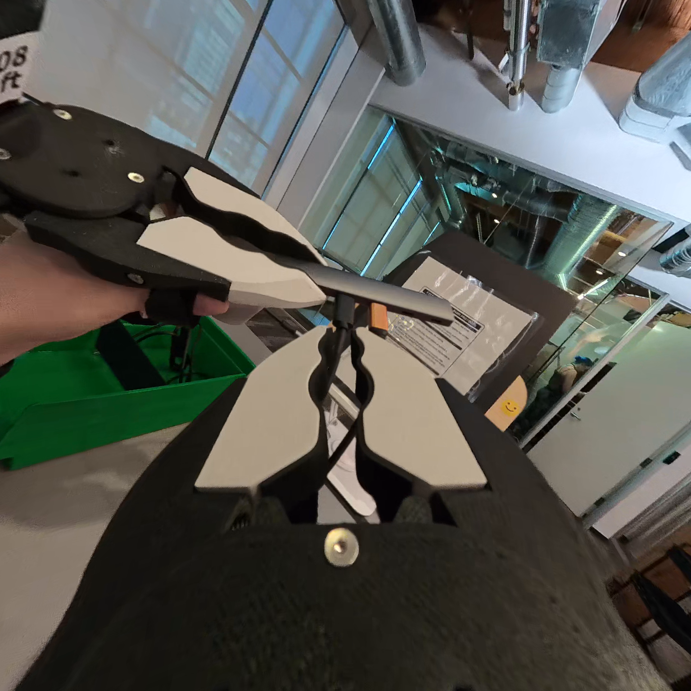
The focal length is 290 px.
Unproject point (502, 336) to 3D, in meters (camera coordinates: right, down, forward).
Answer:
(0.252, -0.014, 0.465)

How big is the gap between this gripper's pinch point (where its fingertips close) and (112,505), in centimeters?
34.6

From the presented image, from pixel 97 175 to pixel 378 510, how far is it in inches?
22.25

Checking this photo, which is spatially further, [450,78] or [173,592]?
[450,78]

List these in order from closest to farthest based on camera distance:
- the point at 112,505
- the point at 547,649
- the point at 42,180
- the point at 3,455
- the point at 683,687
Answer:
the point at 547,649, the point at 42,180, the point at 3,455, the point at 112,505, the point at 683,687

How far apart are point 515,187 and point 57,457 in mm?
4628

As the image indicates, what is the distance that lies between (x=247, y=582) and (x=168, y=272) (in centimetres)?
12.0

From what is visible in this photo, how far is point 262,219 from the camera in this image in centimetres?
16.9

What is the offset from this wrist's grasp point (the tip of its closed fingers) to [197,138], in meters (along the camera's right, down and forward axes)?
(-1.284, -1.786, 2.365)

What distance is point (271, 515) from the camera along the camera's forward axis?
0.190 feet

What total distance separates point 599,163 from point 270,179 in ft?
9.77

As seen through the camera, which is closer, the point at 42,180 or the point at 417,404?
the point at 417,404

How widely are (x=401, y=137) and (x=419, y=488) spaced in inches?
210.42

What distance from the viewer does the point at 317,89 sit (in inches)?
115.07

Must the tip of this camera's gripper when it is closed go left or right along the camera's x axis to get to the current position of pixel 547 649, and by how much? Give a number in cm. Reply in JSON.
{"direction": "right", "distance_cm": 2.9}

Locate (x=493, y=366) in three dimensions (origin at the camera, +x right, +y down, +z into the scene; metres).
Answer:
(0.234, 0.033, 0.459)

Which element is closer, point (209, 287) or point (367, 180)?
point (209, 287)

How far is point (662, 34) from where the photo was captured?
202.4cm

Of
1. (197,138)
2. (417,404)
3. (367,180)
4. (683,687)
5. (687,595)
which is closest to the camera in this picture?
(417,404)

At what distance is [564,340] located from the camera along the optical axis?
4479 millimetres

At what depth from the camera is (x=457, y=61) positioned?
8.655 feet

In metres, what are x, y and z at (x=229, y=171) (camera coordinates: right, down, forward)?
(-1.145, -1.720, 2.860)

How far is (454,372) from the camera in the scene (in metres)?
0.47

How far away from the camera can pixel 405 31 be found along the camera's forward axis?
2.41 metres

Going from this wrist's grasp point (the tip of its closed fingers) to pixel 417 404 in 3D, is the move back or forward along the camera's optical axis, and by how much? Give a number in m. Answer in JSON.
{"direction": "back", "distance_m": 0.060}

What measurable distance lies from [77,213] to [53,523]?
1.045 ft

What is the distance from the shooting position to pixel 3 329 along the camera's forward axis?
0.14 m
